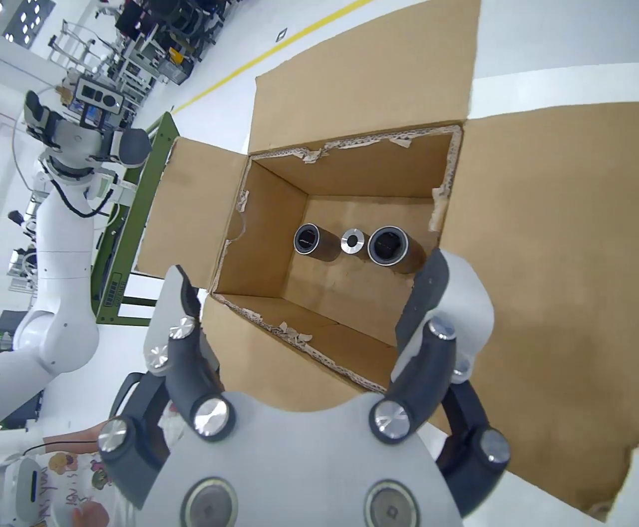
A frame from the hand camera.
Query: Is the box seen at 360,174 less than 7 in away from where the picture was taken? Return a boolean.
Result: false
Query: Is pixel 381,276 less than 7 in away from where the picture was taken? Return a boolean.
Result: false
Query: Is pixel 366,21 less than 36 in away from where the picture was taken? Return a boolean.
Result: false
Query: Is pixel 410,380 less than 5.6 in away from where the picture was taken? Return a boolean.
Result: true
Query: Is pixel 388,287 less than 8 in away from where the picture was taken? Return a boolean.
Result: false
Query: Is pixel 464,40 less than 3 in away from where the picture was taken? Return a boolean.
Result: false
